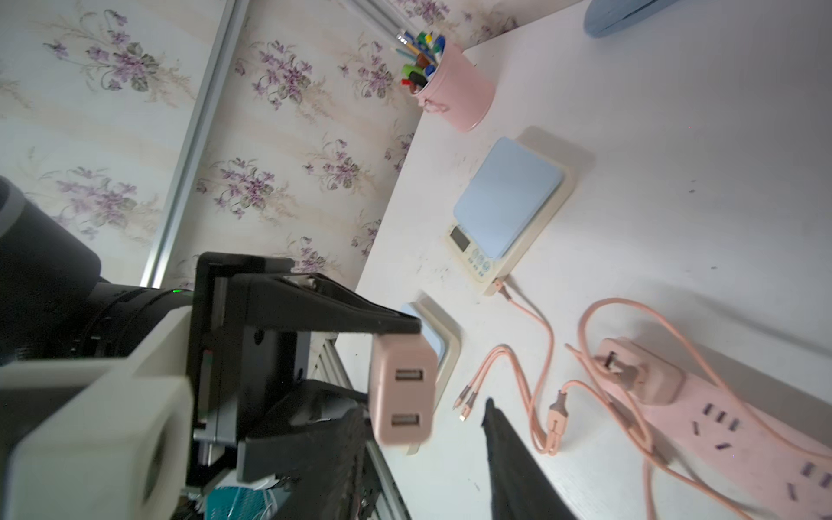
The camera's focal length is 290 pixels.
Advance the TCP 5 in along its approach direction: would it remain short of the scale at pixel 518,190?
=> Yes
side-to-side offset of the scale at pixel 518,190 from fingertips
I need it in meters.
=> right 0.118
